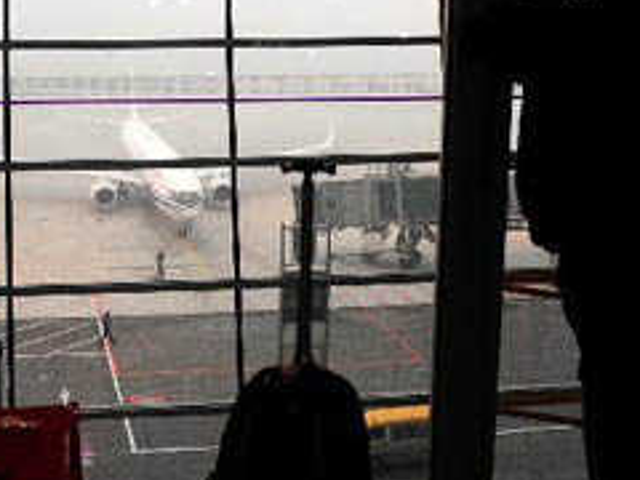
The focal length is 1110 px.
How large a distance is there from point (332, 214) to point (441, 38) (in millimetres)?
873

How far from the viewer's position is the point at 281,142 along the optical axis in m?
3.21

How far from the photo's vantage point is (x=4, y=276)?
2.87 meters

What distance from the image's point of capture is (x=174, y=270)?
7699 millimetres

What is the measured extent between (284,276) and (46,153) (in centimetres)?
74

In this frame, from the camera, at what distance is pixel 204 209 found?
4.28 metres

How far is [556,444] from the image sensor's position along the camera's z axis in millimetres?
13932

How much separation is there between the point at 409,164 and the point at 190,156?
630 mm

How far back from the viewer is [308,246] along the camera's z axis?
2.47 meters

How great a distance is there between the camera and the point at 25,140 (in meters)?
2.83

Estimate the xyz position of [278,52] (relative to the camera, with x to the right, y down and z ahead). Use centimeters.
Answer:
(-11, -51, 303)

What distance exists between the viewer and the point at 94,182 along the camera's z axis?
475 cm

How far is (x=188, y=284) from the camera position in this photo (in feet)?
9.41

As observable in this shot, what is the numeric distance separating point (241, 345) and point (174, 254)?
267 cm

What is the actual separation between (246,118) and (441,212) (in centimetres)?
58

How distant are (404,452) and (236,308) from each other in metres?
0.81

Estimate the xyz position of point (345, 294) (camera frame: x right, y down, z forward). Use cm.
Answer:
(17, 39, 829)

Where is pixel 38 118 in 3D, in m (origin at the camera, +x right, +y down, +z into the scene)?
(-0.76, -0.33, 2.95)
